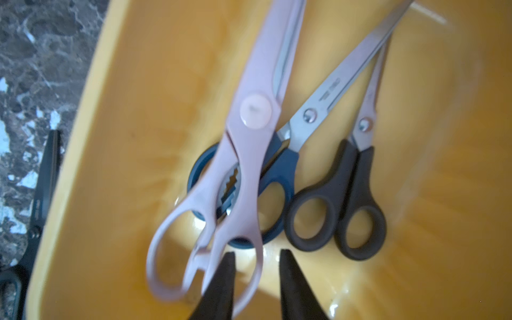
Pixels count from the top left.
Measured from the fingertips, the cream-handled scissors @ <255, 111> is 7 centimeters away.
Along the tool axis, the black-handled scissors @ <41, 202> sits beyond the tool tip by 5 centimeters.
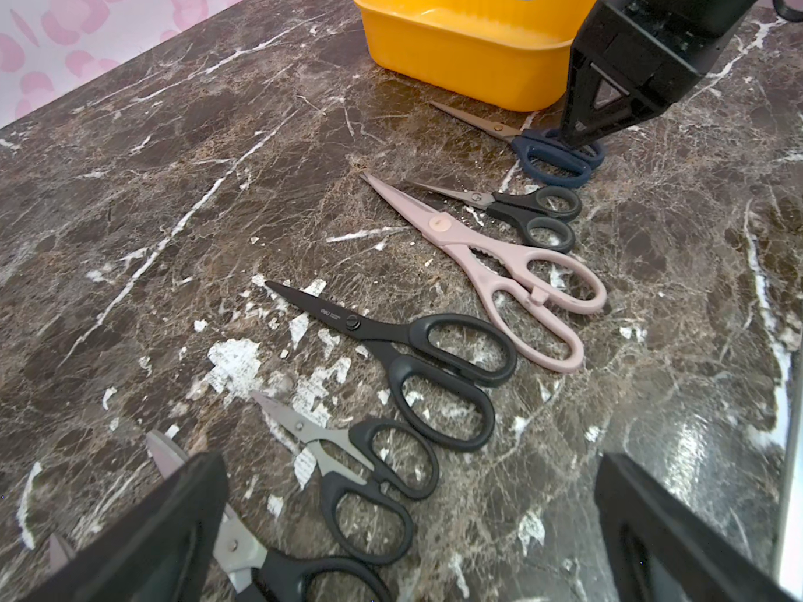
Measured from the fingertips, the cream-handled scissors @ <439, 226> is 20 centimeters away.
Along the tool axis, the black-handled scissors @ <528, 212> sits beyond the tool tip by 21 centimeters.
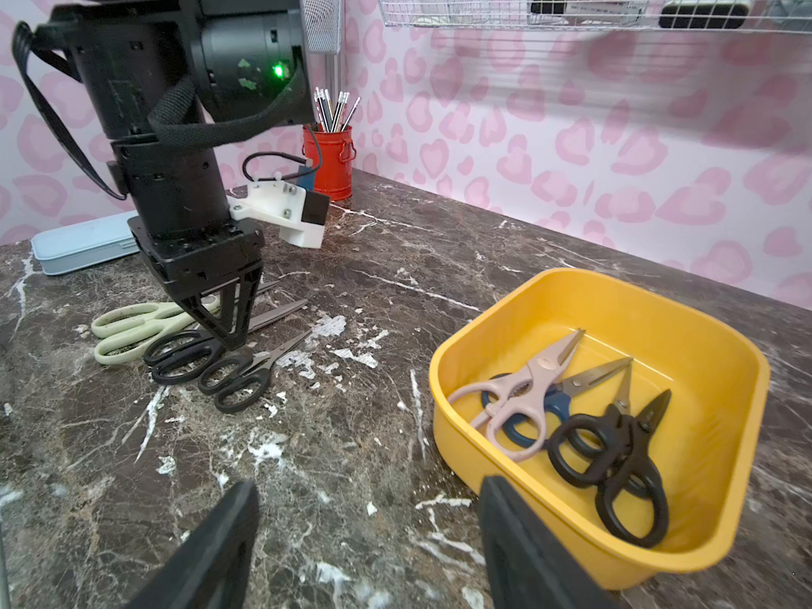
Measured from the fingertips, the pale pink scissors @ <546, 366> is 26 centimeters away.
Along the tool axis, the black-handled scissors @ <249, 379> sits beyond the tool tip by 18 centimeters.
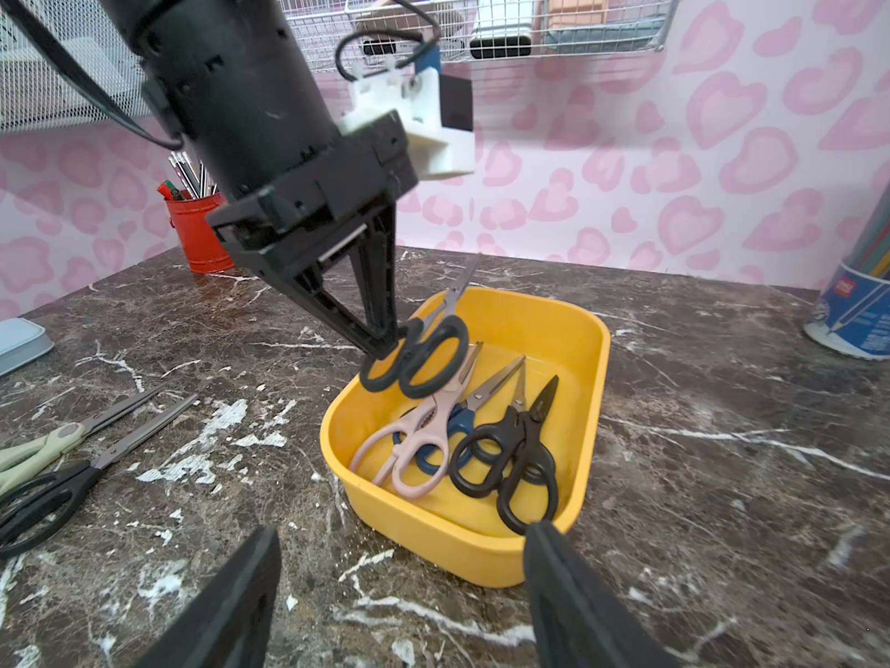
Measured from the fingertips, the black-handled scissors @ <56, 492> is 33 centimeters away.
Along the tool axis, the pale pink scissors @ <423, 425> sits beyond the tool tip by 18 centimeters.
